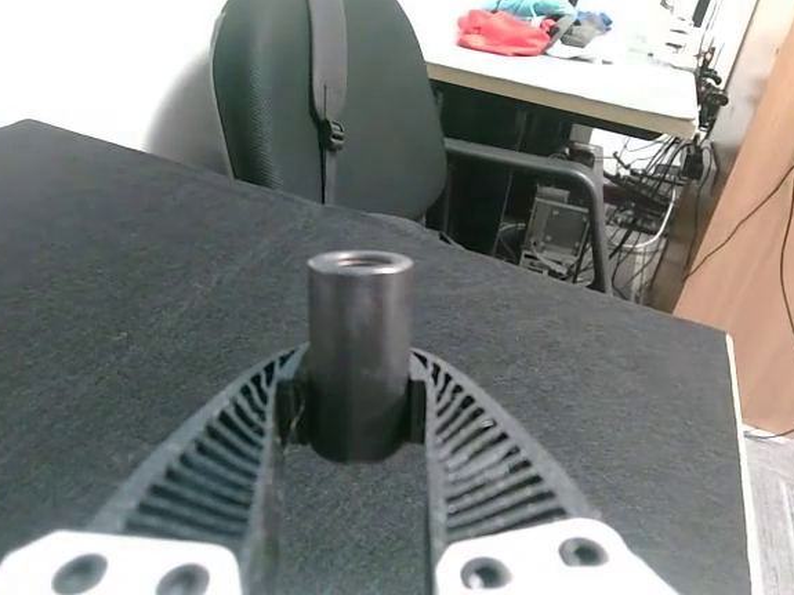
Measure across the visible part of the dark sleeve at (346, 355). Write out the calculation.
Physical size: about 2.1 cm
Edge pixels: (306, 355), (409, 357)
Size in the image = sqrt((409 - 306)^2 + (357 - 355)^2) = 103 px
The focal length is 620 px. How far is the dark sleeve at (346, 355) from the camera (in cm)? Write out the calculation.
Distance from the camera = focal length * physical size / size in the image = 620 * 2.1 / 103 = 12.6 cm
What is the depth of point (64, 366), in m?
0.303
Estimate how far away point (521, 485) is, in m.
0.093
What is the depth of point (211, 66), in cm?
71.0
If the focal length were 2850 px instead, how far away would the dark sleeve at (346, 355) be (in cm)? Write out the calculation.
Distance from the camera = focal length * physical size / size in the image = 2850 * 2.1 / 103 = 58.1 cm
